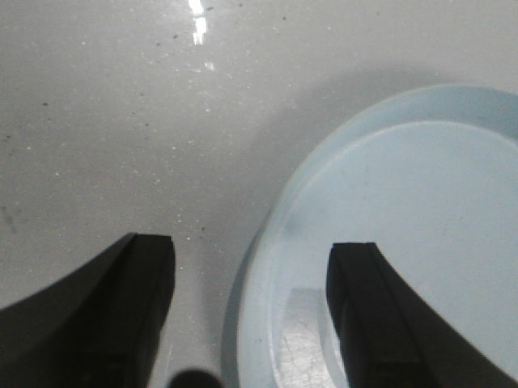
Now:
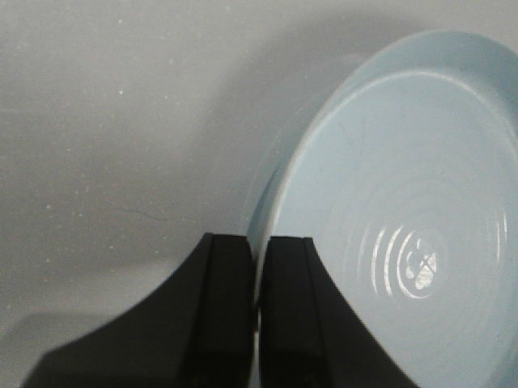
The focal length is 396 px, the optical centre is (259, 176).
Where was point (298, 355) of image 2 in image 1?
on the gripper
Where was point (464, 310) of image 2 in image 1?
out of view
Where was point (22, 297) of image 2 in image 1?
out of view
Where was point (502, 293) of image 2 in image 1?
out of view
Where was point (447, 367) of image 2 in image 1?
out of view
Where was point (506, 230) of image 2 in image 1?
out of view
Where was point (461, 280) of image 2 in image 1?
out of view
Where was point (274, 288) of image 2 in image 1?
on the gripper
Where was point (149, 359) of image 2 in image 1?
on the gripper
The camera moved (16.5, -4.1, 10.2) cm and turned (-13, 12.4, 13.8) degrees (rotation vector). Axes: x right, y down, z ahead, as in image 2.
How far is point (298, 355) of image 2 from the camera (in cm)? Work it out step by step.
Match in image 1: it moves with the camera, so can't triangulate
Depth by eye ≈ 7.1 cm
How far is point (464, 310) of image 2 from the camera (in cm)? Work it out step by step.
Match in image 1: out of view, so can't triangulate
Depth by eye ≈ 17.9 cm
